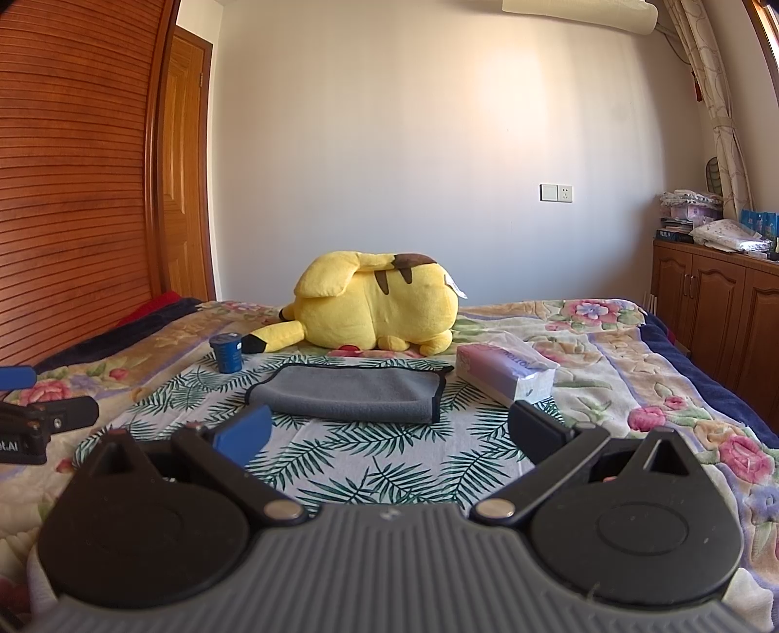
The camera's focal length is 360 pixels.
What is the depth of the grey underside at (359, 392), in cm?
55.0
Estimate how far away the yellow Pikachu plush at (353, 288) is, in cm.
83.1
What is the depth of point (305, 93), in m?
1.638
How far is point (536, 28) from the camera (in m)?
1.326
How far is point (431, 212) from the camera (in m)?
1.720
